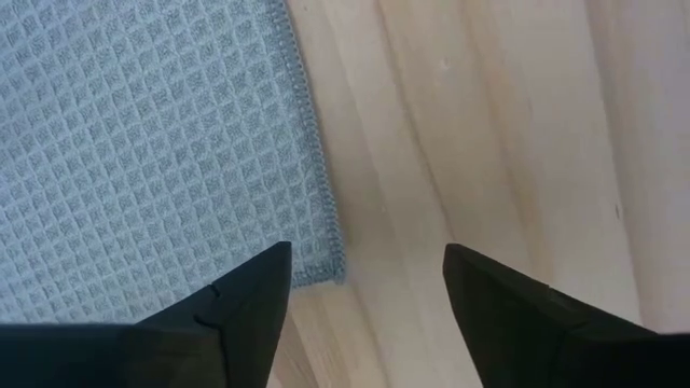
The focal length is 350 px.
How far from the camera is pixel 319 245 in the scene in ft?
0.417

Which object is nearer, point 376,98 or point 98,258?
point 376,98

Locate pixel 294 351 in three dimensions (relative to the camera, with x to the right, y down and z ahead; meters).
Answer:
(-0.019, 0.062, 0.138)

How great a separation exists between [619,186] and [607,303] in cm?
4.1

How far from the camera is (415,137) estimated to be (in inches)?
4.58

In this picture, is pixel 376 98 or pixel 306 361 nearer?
pixel 376 98

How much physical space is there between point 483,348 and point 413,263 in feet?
0.144

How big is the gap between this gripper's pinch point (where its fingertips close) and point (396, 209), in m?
0.020

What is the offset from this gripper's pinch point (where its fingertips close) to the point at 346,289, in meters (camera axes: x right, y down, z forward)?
(-0.010, 0.016, 0.021)

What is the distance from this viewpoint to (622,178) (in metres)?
0.110

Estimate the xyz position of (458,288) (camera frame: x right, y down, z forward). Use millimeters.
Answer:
(32, 26, 96)

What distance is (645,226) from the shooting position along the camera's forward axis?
0.368 feet

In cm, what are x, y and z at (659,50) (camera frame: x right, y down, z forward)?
(9.3, -4.3, 10.2)

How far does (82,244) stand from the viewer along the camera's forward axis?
0.141 m

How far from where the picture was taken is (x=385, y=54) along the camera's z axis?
0.369 feet

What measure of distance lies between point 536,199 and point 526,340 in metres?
0.061

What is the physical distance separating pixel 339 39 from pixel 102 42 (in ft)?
0.280

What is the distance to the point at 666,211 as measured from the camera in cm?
11.1

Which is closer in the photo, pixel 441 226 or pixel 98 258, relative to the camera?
pixel 441 226

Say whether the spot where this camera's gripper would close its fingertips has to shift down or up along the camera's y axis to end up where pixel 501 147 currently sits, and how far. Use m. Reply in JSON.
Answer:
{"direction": "up", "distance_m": 0.034}

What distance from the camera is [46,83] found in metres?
0.129

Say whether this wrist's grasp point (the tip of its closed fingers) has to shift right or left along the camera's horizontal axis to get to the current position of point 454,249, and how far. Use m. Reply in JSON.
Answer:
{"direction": "right", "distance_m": 0.022}

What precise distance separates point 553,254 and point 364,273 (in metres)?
0.065

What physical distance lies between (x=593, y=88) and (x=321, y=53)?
0.282 ft

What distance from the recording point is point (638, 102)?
106 mm
